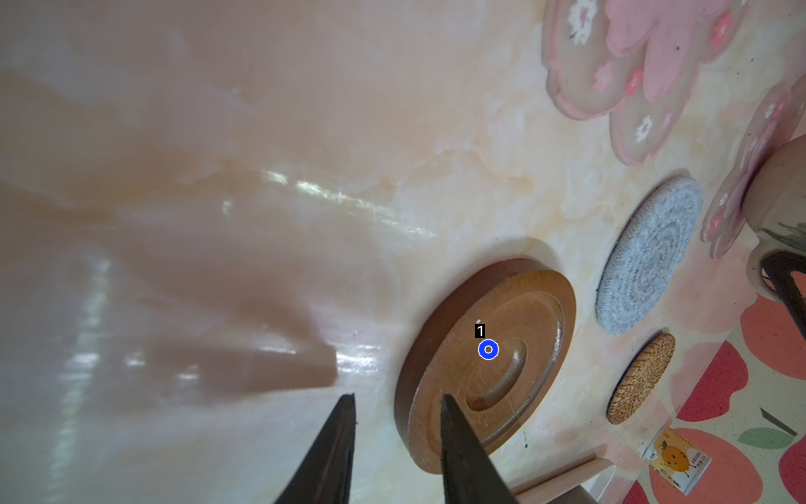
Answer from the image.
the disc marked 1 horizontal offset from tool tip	1.7 inches to the right
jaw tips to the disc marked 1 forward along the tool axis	1.3 inches
